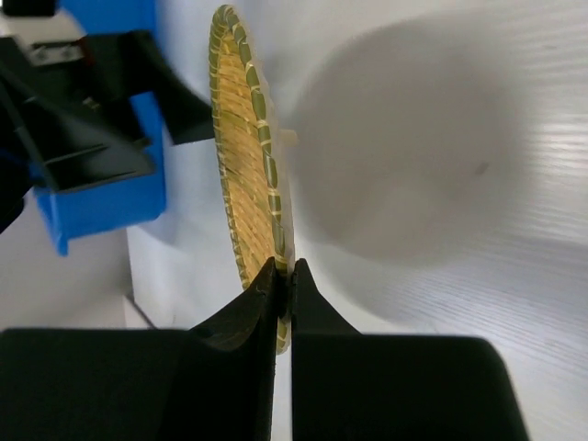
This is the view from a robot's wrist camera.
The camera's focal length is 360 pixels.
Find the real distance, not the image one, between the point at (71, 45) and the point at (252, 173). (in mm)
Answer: About 201 millimeters, straight-line.
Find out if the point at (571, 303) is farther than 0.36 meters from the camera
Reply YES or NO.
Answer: NO
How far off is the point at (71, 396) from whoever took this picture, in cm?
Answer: The point at (71, 396) sits about 3.0 centimeters away.
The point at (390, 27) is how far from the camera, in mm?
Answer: Depth: 205 millimeters.
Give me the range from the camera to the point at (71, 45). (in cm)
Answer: I'd say 27.4 centimeters.
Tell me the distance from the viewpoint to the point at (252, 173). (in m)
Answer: I'd estimate 0.197 meters.
